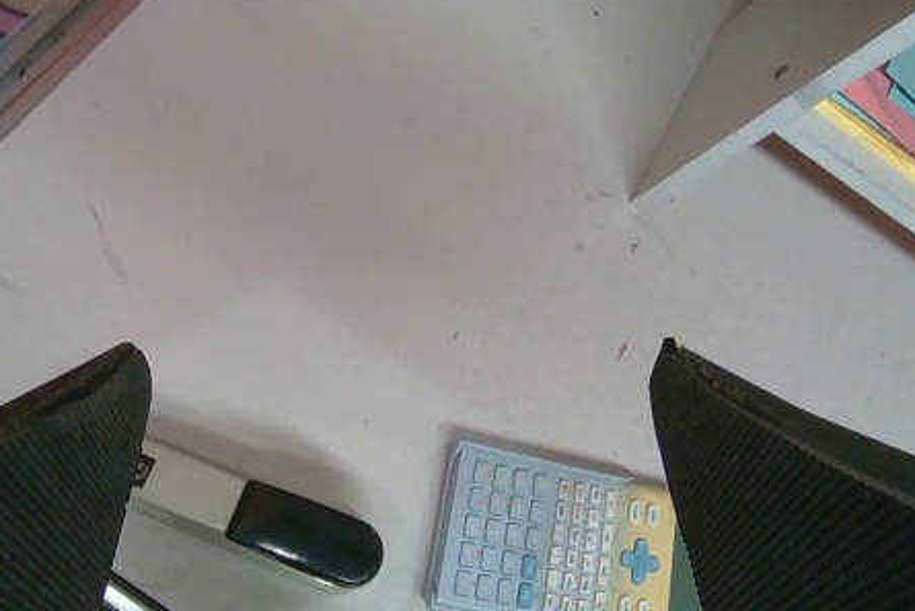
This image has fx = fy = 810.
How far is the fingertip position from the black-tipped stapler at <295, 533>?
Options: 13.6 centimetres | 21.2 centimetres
21.2 centimetres

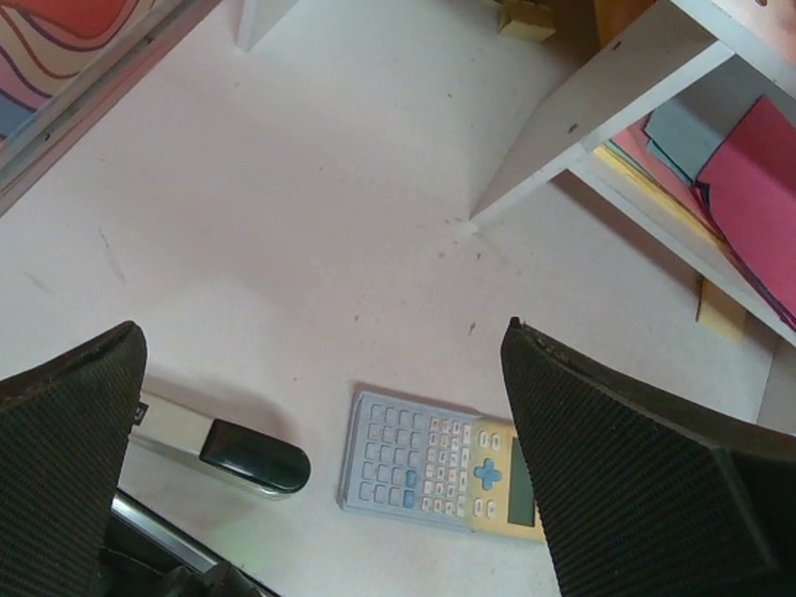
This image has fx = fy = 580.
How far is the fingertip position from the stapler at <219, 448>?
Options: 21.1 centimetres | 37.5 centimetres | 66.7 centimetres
21.1 centimetres

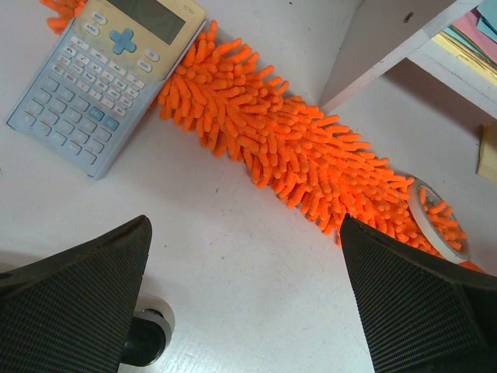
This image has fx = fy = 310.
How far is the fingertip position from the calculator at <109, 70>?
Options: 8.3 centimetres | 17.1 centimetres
17.1 centimetres

